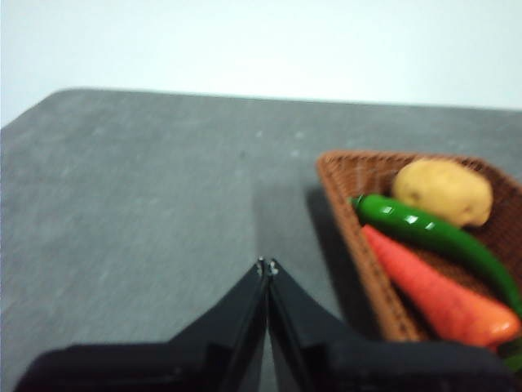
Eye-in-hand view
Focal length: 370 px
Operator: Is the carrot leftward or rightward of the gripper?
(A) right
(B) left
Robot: A
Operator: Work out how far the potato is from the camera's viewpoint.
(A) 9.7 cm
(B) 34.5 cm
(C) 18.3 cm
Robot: B
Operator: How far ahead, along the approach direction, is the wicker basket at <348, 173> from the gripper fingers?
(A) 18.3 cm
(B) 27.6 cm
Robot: B
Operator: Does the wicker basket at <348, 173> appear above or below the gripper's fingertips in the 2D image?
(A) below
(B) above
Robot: B
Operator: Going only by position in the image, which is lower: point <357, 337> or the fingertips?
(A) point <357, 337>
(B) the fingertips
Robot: A
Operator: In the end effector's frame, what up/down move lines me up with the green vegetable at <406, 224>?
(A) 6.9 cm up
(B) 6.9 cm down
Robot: B
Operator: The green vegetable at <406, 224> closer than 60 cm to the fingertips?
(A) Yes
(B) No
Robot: A
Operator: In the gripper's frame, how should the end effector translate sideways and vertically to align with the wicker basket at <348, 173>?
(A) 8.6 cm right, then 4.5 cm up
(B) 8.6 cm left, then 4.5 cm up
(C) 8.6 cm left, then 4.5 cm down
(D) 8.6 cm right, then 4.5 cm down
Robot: D
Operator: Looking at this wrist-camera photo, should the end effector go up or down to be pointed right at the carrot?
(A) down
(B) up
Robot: A
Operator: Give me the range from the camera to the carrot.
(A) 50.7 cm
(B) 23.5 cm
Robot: B
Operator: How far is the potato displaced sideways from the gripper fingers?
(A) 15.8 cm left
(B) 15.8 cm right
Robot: B
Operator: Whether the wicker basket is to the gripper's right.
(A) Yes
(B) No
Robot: A
